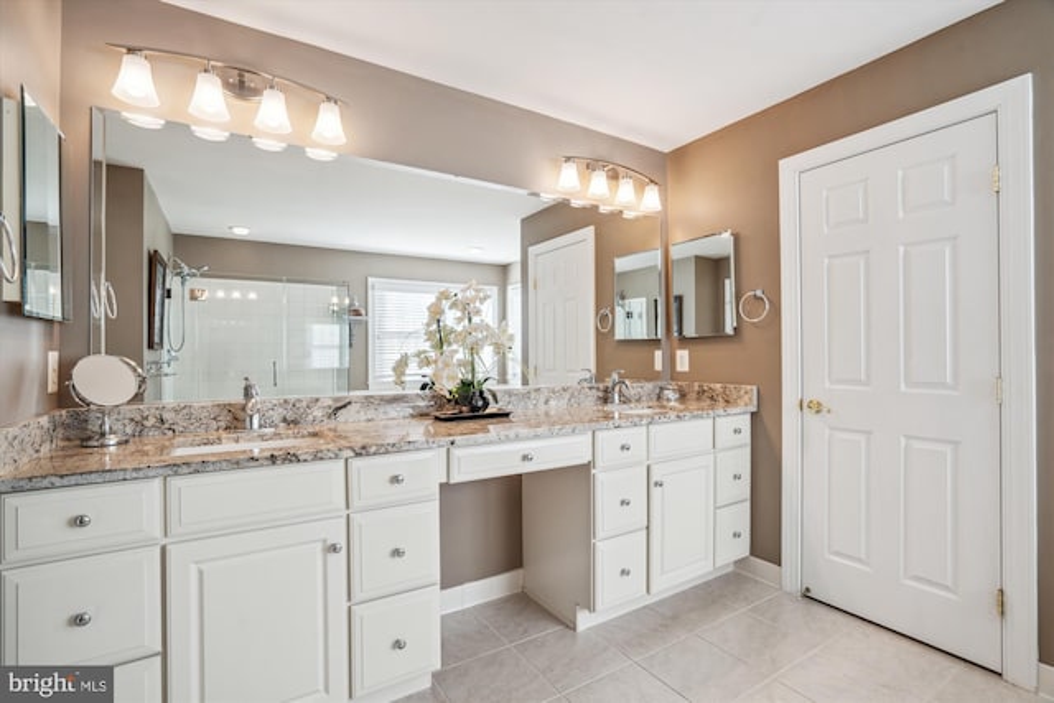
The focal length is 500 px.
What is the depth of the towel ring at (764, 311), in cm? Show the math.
Edge pixels: (754, 289), (754, 324)
Actual size ≈ 18.0 cm
Size in pixels = 324 - 289 = 35 px
Depth = focal length · actual size / size in pixels = 500 · 18.0 / 35 = 257.1 cm
